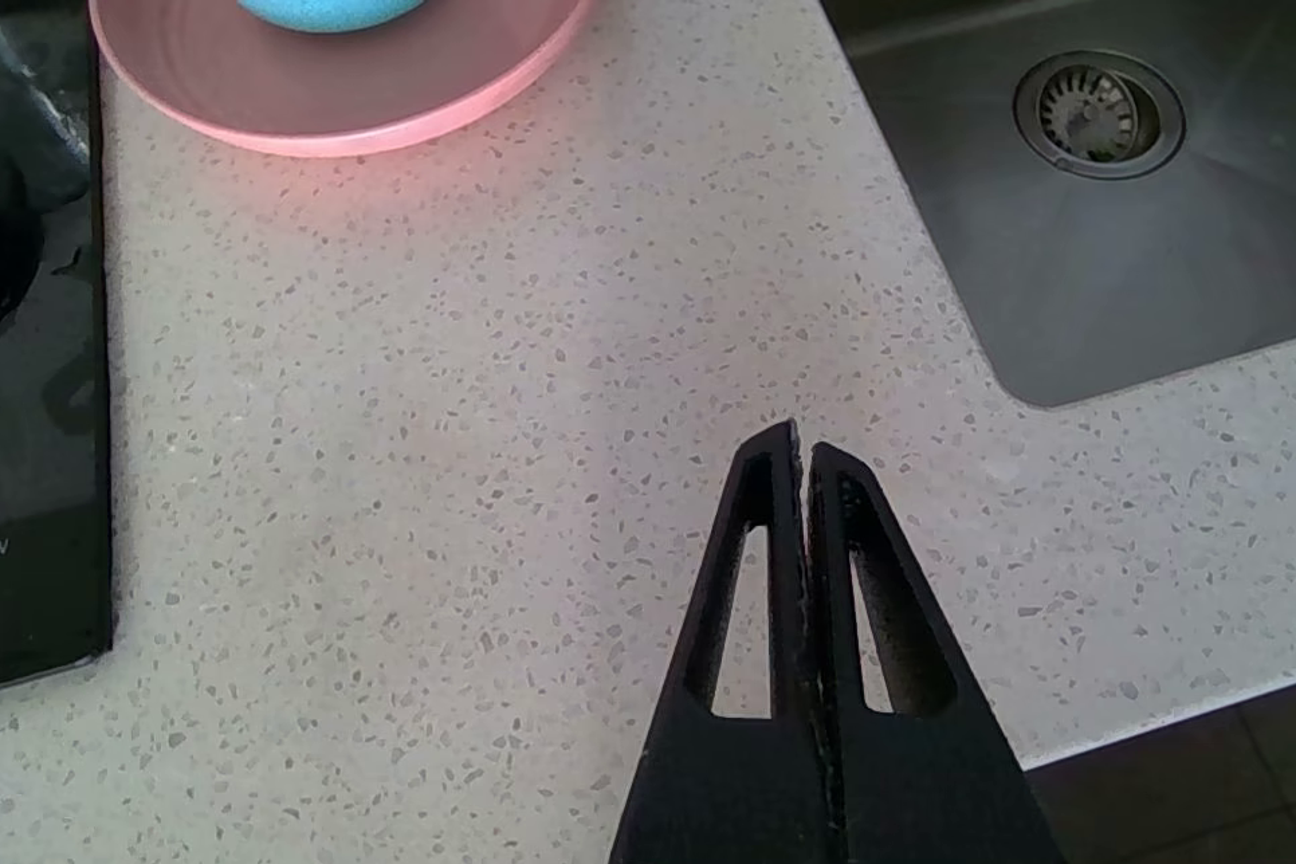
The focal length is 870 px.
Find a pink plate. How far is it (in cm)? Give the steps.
Location: (306, 95)
Edges: (124, 78), (535, 78)
Span in the image = 535 - 124 = 411 px
Physical span ≈ 14.8 cm
Distance = focal length · physical span / span in the image = 870 · 14.8 / 411 = 31.3 cm
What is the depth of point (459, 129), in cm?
32.8
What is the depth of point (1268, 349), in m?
0.285
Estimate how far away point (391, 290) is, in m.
0.304
